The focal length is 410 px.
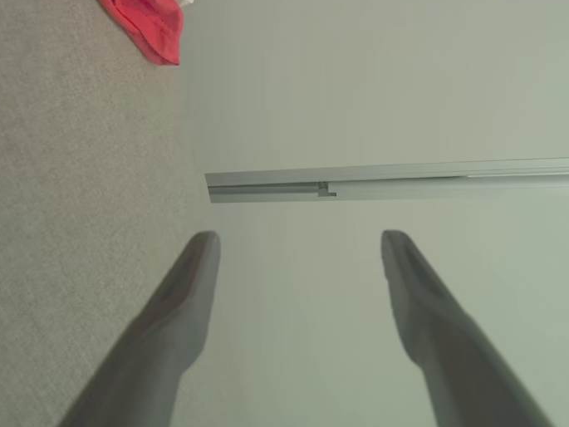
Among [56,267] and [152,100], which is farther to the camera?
[152,100]

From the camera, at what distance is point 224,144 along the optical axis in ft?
2.42

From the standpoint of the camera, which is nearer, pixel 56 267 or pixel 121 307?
pixel 56 267

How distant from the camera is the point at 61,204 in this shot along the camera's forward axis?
0.626 ft

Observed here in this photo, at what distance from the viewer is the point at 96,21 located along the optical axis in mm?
218

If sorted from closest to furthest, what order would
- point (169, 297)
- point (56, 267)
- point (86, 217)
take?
point (169, 297) → point (56, 267) → point (86, 217)

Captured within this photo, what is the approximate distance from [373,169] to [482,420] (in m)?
0.69

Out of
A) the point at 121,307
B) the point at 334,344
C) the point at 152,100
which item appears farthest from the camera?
the point at 334,344

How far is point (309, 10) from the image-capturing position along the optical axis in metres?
0.60

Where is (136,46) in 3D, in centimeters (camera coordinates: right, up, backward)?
(-9.7, 10.9, -26.5)

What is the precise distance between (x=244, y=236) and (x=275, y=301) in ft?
0.59

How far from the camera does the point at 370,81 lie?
645mm

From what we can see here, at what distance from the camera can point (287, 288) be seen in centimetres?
90.1

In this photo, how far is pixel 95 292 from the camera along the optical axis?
21.5 cm

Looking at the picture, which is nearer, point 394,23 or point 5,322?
point 5,322

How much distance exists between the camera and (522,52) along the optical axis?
23.14 inches

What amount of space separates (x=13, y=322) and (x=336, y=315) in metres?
0.81

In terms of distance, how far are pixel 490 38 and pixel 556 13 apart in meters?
0.09

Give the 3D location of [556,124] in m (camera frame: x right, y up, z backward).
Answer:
(0.441, 0.144, -0.634)

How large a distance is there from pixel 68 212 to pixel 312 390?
39.09 inches

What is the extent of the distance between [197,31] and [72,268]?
0.54 m

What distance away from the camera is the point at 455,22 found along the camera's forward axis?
0.58m

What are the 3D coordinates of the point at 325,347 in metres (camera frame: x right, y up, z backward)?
(0.095, -0.313, -0.980)
